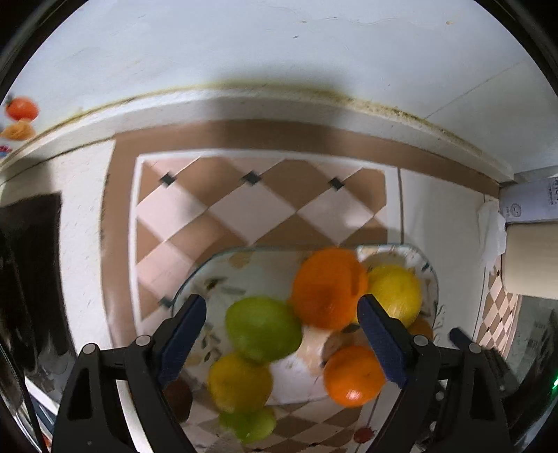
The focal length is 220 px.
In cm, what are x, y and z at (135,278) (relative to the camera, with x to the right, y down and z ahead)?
(-14.4, 4.1, 17.5)

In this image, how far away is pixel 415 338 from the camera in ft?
0.223

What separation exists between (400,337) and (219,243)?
0.525 ft

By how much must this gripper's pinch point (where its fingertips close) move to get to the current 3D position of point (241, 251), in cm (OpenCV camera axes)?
(-3.0, -2.3, 3.3)

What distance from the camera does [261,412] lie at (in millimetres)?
155

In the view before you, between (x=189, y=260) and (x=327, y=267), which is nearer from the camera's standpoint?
(x=327, y=267)

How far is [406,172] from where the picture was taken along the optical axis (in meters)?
0.216

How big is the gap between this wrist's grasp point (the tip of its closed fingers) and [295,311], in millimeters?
29

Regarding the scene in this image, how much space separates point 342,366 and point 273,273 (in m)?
0.104

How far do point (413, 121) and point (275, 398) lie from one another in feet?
1.047

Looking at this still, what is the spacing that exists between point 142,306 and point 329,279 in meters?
0.181

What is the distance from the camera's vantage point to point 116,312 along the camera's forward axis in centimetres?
17.0

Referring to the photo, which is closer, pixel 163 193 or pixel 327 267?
pixel 327 267

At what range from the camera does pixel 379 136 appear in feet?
0.679

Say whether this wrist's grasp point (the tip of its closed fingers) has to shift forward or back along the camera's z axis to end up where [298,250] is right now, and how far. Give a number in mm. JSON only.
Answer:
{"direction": "forward", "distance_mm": 39}

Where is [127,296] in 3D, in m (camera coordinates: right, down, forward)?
(-0.156, 0.061, 0.173)

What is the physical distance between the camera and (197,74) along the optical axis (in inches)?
4.93

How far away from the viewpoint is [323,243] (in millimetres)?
200

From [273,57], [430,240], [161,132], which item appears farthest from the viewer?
[430,240]

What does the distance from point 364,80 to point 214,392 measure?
0.912 ft

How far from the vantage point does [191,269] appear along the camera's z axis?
183 millimetres

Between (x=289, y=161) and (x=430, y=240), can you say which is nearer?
(x=289, y=161)

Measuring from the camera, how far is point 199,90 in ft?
0.468

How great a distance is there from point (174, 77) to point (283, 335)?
218 millimetres

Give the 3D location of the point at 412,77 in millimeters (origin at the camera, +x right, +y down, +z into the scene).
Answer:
(108, -130, 111)

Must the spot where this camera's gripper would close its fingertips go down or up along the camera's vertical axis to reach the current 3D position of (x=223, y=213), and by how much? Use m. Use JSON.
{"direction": "up", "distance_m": 0.056}

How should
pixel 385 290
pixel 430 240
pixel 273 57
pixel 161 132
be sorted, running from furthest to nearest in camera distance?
pixel 430 240 → pixel 161 132 → pixel 385 290 → pixel 273 57
